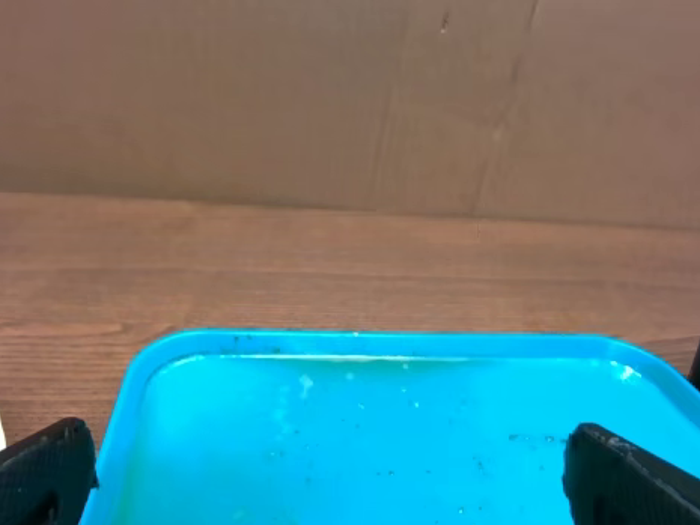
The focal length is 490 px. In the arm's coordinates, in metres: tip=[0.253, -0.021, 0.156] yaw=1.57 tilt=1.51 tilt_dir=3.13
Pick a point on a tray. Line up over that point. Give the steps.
Tray: at (306, 436)
Where the gripper would land: below the image
Offset right in the image: about 0.007 m
Offset up in the image: about 0.147 m
Image right, in the arm's axes = (cos(yaw), sin(yaw)) = (cos(1.57), sin(1.57)) = (0.001, 1.000)
Image up, in the arm's axes = (-sin(yaw), cos(yaw)) = (-1.000, 0.001)
Move = offset right * image right + offset up * image up = 0.007 * (0.001, 1.000) + 0.147 * (-1.000, 0.001) = (-0.147, 0.007) m
Target = tip + move = (0.253, -0.021) + (-0.147, 0.007) = (0.106, -0.014) m
Length of the move = sqrt((-0.147)^2 + 0.007^2) = 0.147 m
Lined up already (within 0.02 m)? 0.147 >= 0.02, so no
